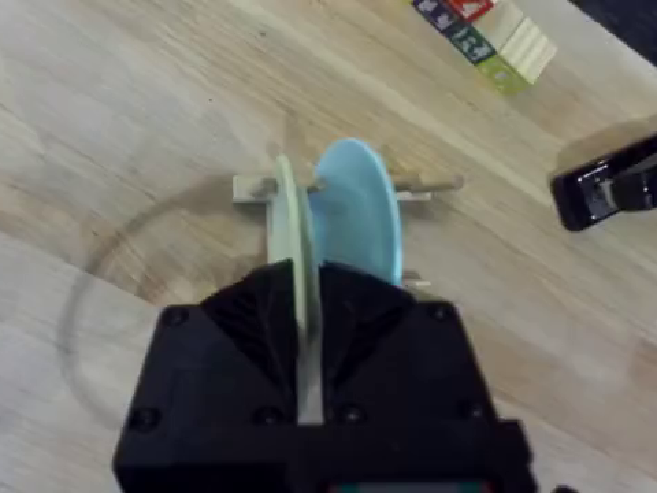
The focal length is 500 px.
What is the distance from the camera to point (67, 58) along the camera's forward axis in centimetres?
27.7

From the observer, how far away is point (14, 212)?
0.275 metres

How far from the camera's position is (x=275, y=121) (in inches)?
12.22

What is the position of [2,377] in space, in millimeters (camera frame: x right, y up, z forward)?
(-187, -75, 278)

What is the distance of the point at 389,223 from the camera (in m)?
0.222

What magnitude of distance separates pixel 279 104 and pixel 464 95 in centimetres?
12.7

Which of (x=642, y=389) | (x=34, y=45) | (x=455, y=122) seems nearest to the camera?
(x=34, y=45)

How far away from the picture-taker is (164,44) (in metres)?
0.291

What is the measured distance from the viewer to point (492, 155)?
1.149 ft

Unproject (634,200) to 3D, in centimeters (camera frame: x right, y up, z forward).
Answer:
(18.7, 2.8, 31.5)

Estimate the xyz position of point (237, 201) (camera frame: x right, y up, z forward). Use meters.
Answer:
(-0.056, 0.027, 0.306)

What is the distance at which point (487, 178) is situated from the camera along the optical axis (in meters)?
0.350

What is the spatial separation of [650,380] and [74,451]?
41.1cm

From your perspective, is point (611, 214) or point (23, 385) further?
point (611, 214)

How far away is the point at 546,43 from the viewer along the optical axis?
0.321 metres

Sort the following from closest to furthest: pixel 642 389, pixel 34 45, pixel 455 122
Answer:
pixel 34 45
pixel 455 122
pixel 642 389

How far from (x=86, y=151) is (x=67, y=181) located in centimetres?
2.1

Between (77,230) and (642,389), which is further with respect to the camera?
(642,389)

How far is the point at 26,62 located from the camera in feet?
0.892

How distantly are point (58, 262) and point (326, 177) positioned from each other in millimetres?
163

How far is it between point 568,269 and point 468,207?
0.092m

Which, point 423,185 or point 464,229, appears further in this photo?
point 464,229

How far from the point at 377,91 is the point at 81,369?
0.250m
